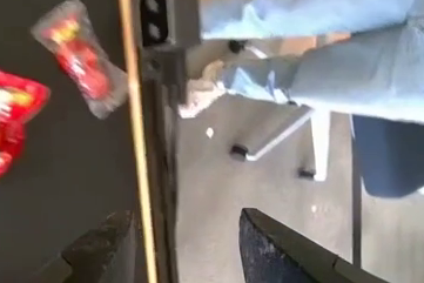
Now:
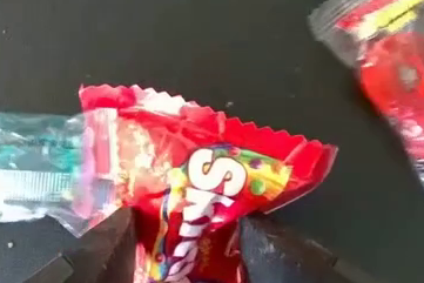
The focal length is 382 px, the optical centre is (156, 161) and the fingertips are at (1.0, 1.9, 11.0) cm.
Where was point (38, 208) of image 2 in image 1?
out of view
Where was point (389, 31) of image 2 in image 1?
[65, 39]
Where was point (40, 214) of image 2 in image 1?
out of view
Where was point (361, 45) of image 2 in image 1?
[54, 44]
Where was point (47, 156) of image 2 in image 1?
out of view
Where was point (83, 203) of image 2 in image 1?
out of view
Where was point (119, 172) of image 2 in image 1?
out of view
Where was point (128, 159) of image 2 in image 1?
out of view
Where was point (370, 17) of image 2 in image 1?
[57, 33]
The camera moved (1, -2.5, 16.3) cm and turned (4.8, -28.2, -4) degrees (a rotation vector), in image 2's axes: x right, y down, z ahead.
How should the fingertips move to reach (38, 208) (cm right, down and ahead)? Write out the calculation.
Match in image 1: out of view, so can't triangulate
Depth ~ 11.1 cm
Right of the camera = (x - centre x) * depth / focal length = (38 - 156) * 11.1 / 382 = -3.4 cm
Down from the camera = (y - centre y) * depth / focal length = (208 - 161) * 11.1 / 382 = 1.4 cm
From the fingertips = (right, down, depth) - fingertips = (-3.4, 1.4, 11.1) - (1.0, 1.9, 11.0) = (-4.4, -0.5, 0.1) cm
Would closing now pinch that exact spot? maybe
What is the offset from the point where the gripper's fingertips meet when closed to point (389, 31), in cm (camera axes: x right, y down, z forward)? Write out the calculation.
Match in image 1: (65, 39)
Lens distortion: small
With the camera's turn undone = (65, 39) rotated by (-4.8, 28.2, 4) degrees = (264, 74)
Disparity in x = 264 - 389 = -125 px
Pixels from centre = 264 - 156 = 108 px
Depth = (focal length * move right - pixels from centre * move ahead) / disparity = (382 * 1 - 108 * 16.3) / (-125) = (382 - 1760.4) / (-125) = -1378.4 / (-125) = 11.0 cm
Right of the camera = (x - centre x) * depth / focal length = (389 - 156) * 11.0 / 382 = 6.7 cm
Down from the camera = (y - centre y) * depth / focal length = (31 - 161) * 11.0 / 382 = -3.7 cm
From the fingertips = (right, down, depth) - fingertips = (6.7, -3.7, 11.0) - (1.0, 1.9, 11.0) = (5.7, -5.6, 0.0) cm
Would closing now pinch that exact spot? no
